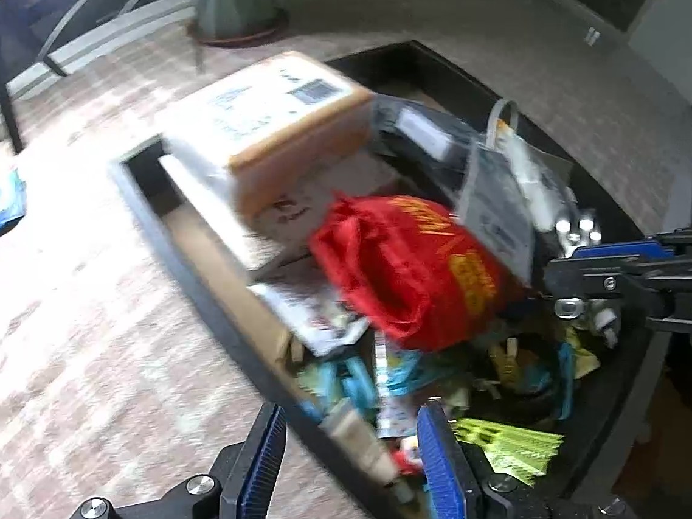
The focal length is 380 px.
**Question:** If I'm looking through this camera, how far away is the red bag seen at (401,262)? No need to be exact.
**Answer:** About 18 centimeters

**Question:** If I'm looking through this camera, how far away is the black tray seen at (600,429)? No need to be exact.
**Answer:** About 18 centimeters

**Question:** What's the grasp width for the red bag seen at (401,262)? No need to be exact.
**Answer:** About 10 centimeters

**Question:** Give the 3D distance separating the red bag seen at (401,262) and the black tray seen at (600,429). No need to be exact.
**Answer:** About 16 centimeters

